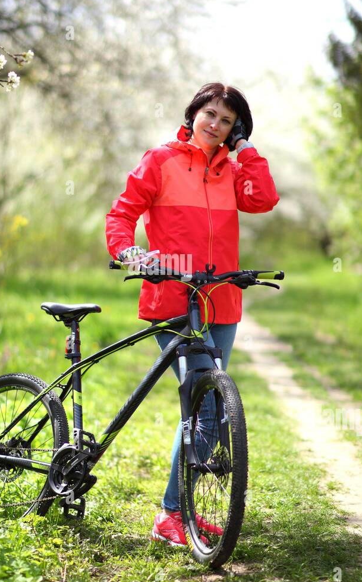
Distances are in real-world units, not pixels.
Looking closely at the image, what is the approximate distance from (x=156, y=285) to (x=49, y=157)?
12.6 m

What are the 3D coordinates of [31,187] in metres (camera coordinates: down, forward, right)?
(-1.93, 14.73, -2.79)

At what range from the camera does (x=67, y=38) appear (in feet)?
32.8

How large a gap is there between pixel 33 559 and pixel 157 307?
121cm

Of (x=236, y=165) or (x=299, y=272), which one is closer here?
(x=236, y=165)

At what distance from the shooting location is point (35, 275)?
13.6m

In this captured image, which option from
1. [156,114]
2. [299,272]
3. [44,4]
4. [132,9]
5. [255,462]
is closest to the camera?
[255,462]

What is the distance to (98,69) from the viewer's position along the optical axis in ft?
37.5

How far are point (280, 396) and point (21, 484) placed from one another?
11.0 ft

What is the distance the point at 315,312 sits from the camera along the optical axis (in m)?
12.3

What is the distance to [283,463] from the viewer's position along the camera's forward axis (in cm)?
489

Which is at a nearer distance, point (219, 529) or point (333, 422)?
point (219, 529)

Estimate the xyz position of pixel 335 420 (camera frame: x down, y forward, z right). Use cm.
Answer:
(99, 611, 118)

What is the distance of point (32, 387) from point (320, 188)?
1585 centimetres

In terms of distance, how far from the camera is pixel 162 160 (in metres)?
3.60

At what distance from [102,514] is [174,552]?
589 millimetres

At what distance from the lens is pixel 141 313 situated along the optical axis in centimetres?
368

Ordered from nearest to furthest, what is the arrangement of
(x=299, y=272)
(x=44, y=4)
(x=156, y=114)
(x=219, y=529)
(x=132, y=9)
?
1. (x=219, y=529)
2. (x=44, y=4)
3. (x=132, y=9)
4. (x=156, y=114)
5. (x=299, y=272)

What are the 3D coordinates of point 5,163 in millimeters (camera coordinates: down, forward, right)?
(-2358, 14590, -3243)

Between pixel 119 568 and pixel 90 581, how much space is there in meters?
0.23

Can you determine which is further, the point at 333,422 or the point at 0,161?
the point at 0,161

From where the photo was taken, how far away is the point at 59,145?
14.9m

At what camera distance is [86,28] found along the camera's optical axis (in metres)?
10.9
